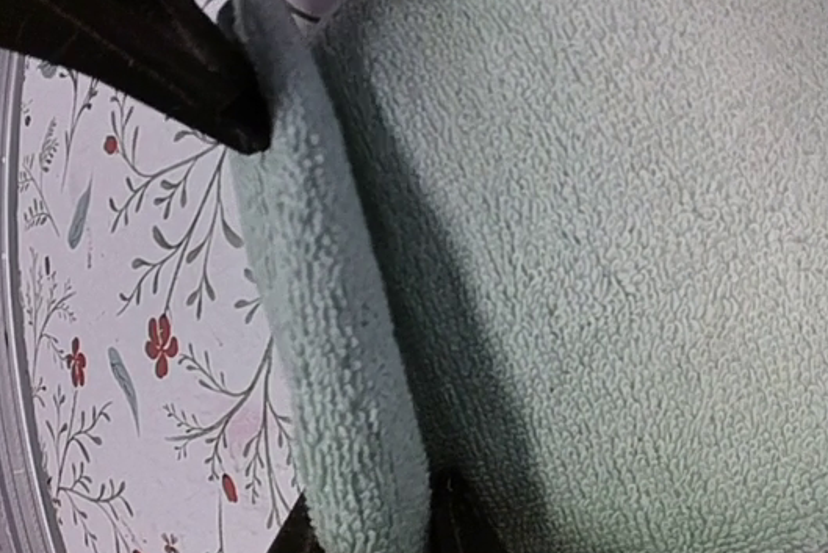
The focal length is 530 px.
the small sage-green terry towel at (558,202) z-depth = 79 mm
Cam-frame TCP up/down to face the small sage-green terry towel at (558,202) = Up
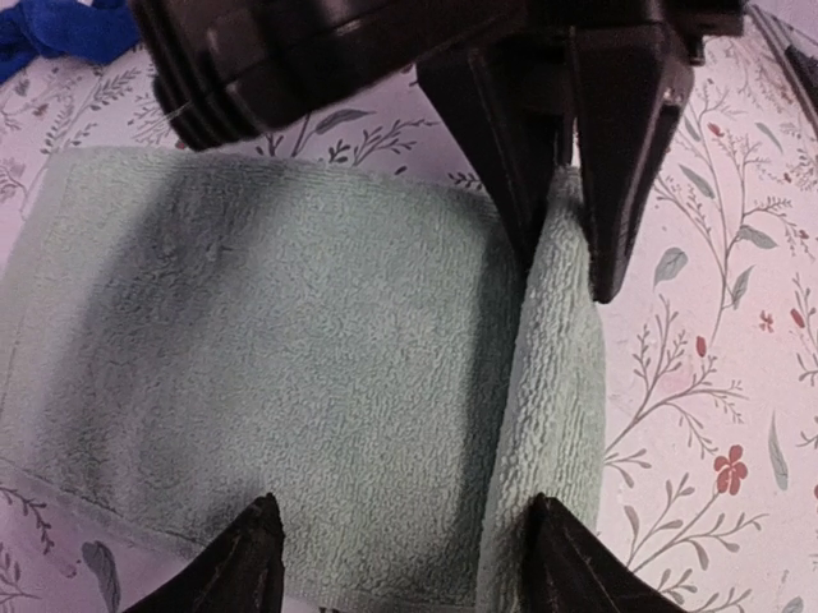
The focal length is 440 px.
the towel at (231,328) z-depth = 133 mm
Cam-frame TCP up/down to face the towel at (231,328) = Up
